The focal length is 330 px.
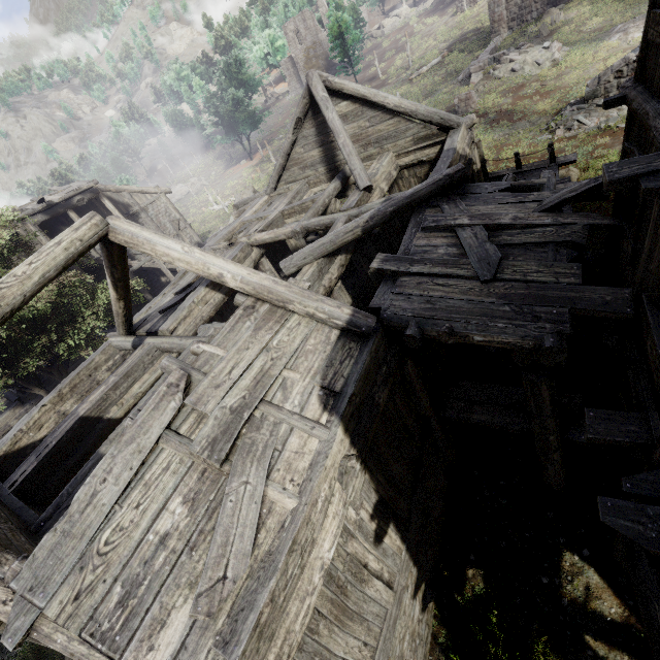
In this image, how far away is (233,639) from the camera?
3.11m

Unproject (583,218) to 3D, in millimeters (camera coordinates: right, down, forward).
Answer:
(4471, -1976, 5828)

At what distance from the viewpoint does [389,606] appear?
16.5 ft

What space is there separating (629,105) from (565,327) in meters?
3.47

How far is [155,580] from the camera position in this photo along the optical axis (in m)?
3.38

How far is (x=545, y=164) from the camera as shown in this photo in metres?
12.9

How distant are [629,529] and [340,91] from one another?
13.1m

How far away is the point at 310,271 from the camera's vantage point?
7.92 metres

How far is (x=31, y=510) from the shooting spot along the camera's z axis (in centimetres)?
588

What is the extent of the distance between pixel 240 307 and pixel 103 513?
3310 millimetres

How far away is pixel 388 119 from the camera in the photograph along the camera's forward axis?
11367mm

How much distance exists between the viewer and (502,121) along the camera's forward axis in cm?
2066

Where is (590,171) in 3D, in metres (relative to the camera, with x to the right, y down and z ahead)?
(10.89, -6.62, 13.80)

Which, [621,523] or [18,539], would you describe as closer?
[621,523]

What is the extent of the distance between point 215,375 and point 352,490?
2.44 meters

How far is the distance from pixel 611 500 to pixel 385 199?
300 inches

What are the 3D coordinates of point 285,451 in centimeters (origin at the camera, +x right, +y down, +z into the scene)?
(-58, 156, 424)

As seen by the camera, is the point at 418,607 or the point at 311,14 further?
the point at 311,14

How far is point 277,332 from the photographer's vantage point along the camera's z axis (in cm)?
531

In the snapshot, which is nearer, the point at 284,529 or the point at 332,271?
the point at 284,529

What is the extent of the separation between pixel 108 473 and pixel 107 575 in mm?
1006

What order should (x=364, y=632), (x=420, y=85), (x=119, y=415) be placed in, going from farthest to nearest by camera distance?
(x=420, y=85), (x=119, y=415), (x=364, y=632)

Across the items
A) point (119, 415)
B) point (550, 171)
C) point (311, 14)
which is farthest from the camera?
point (311, 14)
